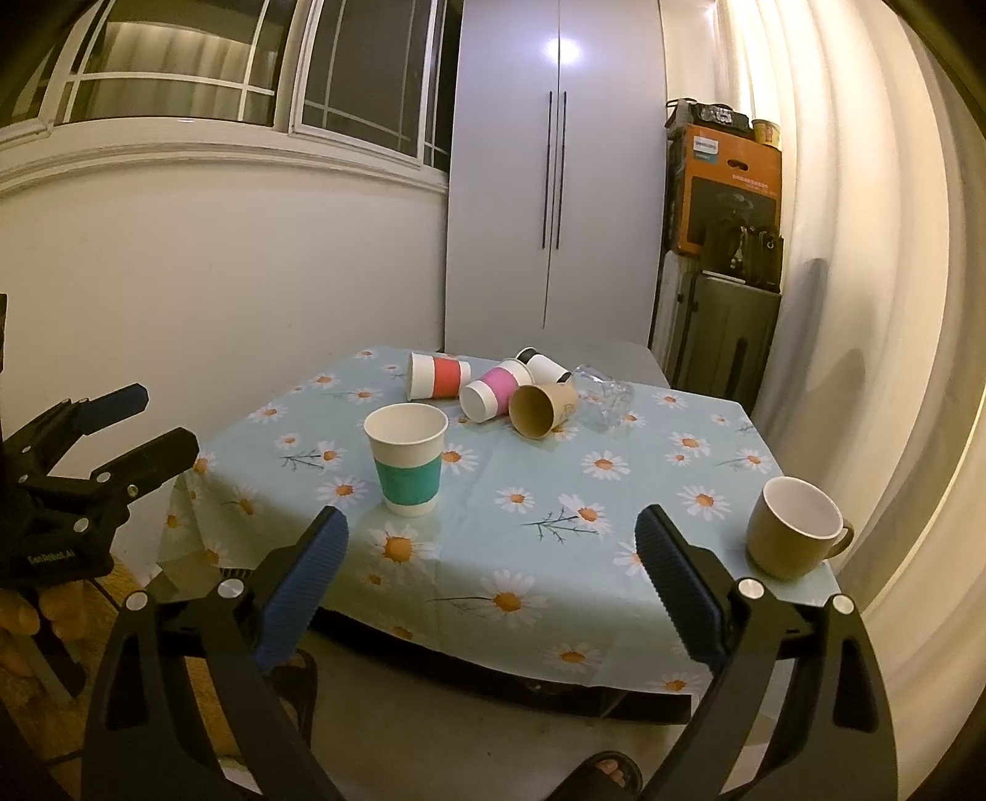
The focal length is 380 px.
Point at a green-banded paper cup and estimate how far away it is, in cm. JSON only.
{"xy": [405, 479], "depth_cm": 32.2}
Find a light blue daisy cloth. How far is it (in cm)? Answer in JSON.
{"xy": [522, 577], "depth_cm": 28.9}
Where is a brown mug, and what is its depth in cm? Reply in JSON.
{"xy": [778, 527], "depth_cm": 24.4}
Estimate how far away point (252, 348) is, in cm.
80.1
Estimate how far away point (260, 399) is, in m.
0.86
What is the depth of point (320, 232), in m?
0.94
